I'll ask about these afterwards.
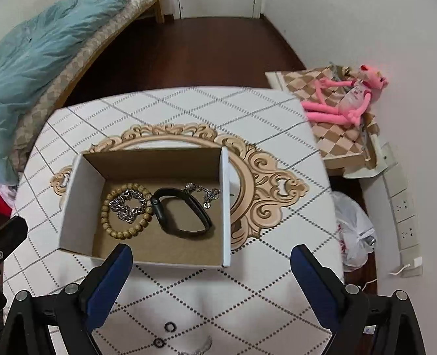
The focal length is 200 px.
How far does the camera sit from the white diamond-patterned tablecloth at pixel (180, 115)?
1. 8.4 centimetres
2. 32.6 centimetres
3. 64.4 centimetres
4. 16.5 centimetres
2. 32.6 centimetres
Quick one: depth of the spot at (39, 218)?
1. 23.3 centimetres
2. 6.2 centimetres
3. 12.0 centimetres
1. 23.3 centimetres
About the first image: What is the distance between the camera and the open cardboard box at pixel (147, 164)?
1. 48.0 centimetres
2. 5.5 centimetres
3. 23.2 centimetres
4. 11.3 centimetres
3. 23.2 centimetres
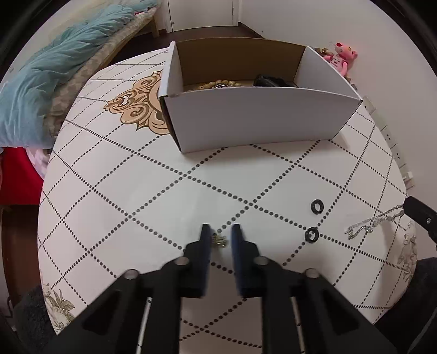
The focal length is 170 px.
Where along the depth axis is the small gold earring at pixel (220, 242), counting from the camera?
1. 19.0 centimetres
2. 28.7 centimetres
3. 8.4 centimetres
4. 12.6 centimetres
4. 12.6 centimetres
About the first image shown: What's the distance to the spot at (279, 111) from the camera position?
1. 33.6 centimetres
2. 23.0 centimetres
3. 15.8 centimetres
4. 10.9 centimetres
1. 33.6 centimetres
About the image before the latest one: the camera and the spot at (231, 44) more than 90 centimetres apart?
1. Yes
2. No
1. Yes
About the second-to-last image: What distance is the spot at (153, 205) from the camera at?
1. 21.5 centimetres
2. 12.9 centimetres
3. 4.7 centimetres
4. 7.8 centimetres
1. 21.5 centimetres
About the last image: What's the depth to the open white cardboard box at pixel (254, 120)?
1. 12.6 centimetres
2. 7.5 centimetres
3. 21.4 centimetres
1. 12.6 centimetres
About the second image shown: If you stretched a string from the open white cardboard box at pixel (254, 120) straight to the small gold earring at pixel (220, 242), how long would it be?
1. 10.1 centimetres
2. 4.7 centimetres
1. 10.1 centimetres
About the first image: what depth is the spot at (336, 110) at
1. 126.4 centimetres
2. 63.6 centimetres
2. 63.6 centimetres
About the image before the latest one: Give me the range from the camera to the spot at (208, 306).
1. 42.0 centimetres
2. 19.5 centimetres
2. 19.5 centimetres
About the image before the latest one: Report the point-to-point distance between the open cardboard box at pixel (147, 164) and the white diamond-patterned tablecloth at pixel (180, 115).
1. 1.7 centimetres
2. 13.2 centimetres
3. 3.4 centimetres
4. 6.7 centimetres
2. 13.2 centimetres
